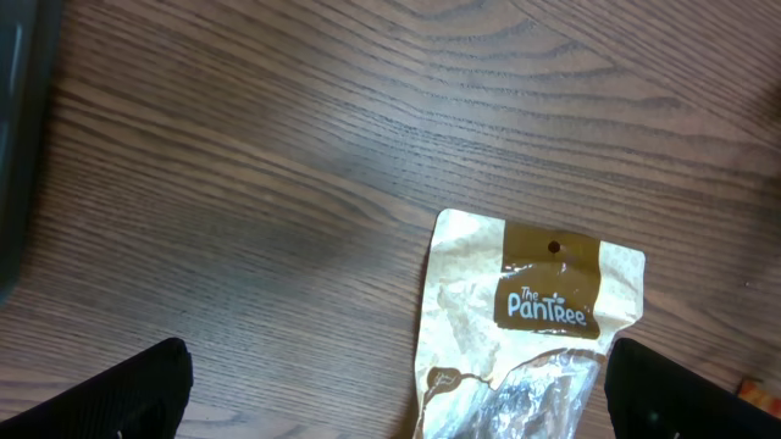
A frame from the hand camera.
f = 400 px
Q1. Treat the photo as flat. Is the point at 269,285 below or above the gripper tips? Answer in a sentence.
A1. The point at 269,285 appears above the gripper tips in the photo.

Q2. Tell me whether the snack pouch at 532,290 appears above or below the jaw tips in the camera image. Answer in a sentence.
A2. In the camera image, the snack pouch at 532,290 is above the jaw tips.

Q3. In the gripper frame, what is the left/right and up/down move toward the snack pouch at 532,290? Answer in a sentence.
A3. Move the gripper 0.09 m to the right and 0.08 m down.

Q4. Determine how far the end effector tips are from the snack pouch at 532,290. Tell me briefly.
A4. Roughly 0.19 m.

